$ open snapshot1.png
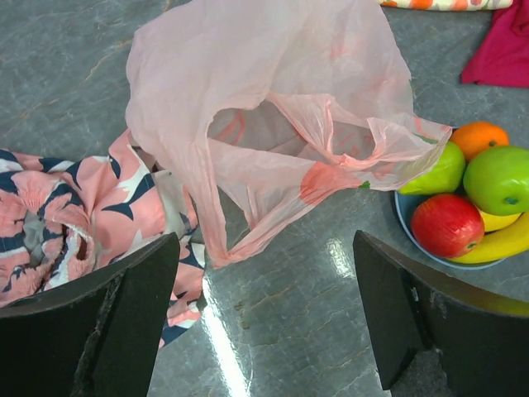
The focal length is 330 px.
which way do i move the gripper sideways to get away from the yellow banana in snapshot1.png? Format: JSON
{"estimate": "left"}
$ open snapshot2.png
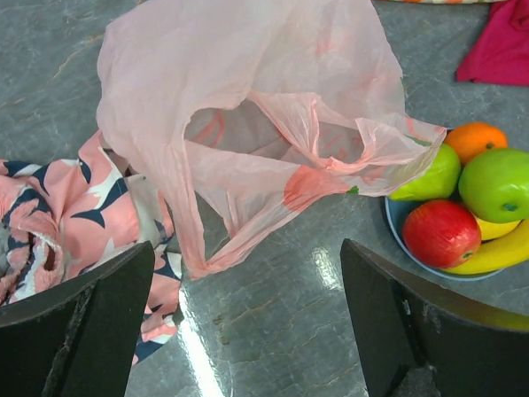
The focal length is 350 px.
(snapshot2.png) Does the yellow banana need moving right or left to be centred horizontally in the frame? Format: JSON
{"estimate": "left"}
